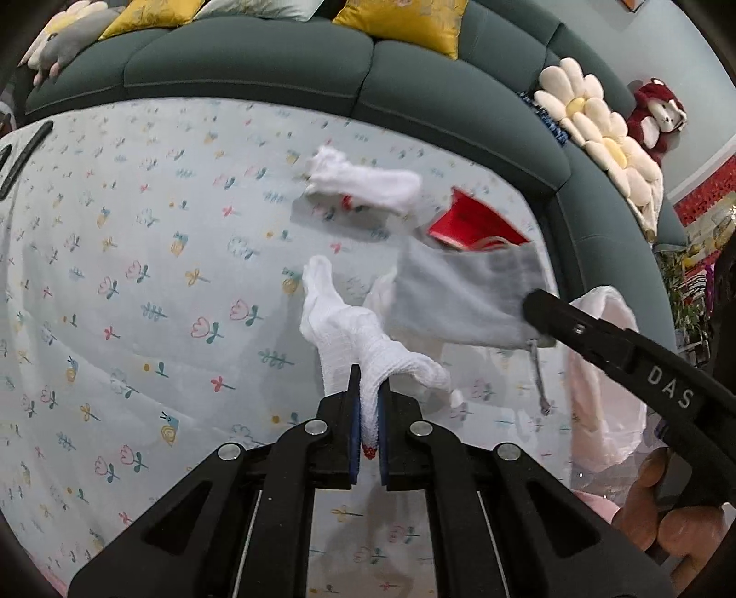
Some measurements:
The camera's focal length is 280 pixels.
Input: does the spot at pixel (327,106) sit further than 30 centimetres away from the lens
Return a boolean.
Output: true
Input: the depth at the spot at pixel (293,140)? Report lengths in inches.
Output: 10.2 inches
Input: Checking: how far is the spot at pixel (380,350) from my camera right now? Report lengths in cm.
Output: 12.0 centimetres
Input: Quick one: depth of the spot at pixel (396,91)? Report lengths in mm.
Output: 547 millimetres
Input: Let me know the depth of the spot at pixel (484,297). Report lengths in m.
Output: 0.149 metres
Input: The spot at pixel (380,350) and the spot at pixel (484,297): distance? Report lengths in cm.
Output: 7.0 centimetres
